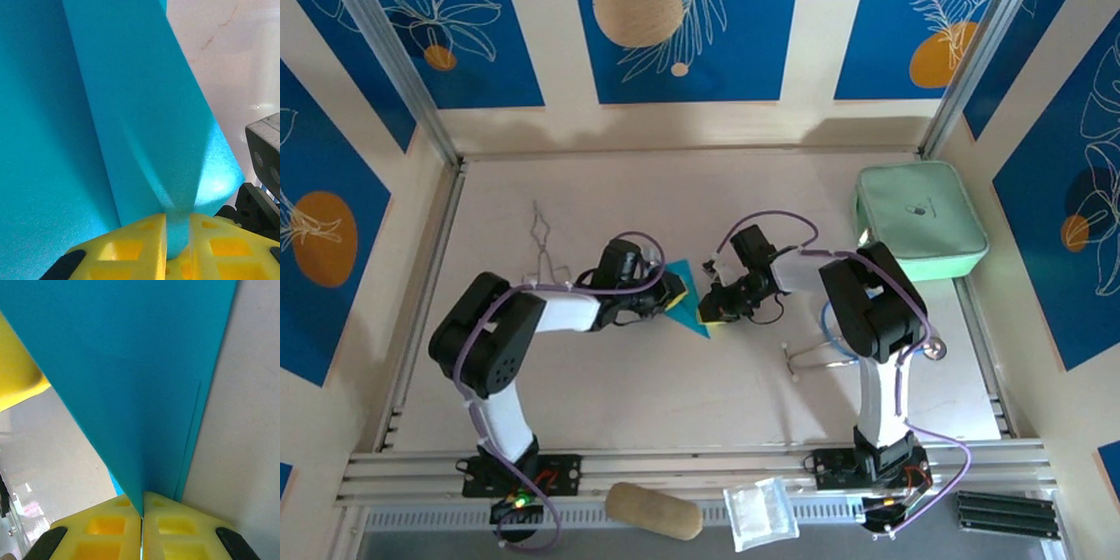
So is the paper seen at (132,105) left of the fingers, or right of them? Left
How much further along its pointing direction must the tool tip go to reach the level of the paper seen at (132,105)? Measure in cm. Approximately 0.6 cm
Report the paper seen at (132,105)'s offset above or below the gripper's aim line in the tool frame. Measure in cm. Up 4.9 cm
